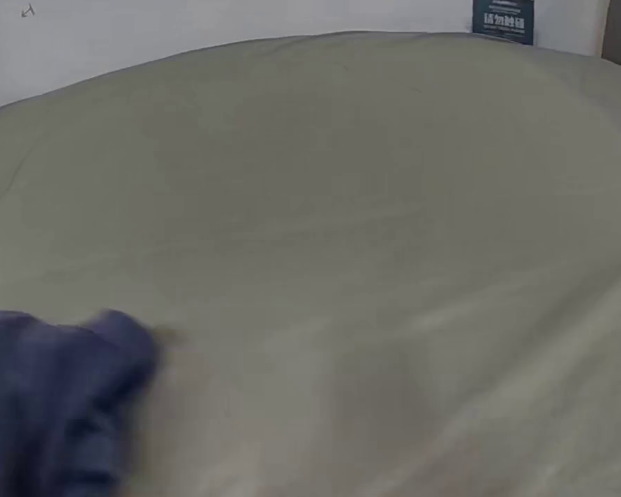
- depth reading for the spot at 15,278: 285 mm.
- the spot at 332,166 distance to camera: 355 mm.
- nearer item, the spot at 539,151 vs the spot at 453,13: The spot at 539,151.
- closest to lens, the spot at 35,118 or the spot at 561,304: The spot at 561,304.
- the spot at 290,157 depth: 374 mm.
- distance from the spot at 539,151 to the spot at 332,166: 219 mm.
